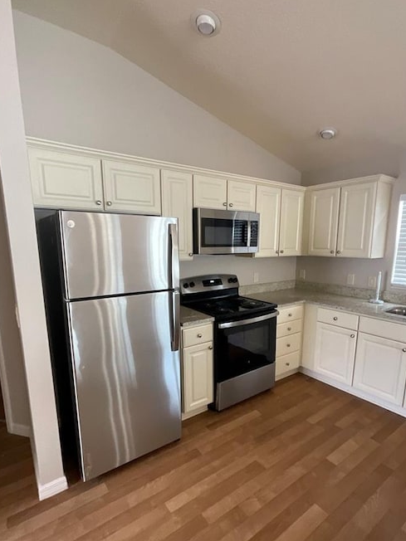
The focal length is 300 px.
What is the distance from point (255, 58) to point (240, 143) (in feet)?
3.71

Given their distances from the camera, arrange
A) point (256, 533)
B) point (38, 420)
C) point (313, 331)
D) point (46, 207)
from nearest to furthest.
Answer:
point (256, 533) < point (38, 420) < point (46, 207) < point (313, 331)

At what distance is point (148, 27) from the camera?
7.42 feet

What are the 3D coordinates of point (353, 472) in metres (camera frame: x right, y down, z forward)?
(1.04, 1.40, 1.88)

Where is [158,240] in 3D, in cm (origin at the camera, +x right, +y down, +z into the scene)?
(-29, -19, 200)

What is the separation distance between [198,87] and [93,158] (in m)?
1.24

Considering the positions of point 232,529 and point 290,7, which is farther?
point 290,7

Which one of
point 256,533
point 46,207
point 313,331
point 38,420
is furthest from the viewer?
point 313,331

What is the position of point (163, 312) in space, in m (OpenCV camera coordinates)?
(-0.27, 0.30, 2.07)

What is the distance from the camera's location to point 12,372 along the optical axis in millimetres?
2368

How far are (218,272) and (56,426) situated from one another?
208 cm

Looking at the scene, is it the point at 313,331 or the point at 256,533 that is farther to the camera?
the point at 313,331

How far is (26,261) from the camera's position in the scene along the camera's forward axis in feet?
5.49

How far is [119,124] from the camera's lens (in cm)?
271

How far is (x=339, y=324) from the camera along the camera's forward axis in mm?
2910

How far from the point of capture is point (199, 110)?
313cm

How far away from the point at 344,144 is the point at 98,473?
3.63 metres

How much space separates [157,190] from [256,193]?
3.68 feet

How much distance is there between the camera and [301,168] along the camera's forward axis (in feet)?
12.8

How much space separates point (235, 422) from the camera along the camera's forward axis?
8.10 feet

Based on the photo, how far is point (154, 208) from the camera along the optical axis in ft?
8.21

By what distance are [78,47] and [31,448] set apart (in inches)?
120

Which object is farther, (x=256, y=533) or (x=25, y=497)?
(x=25, y=497)
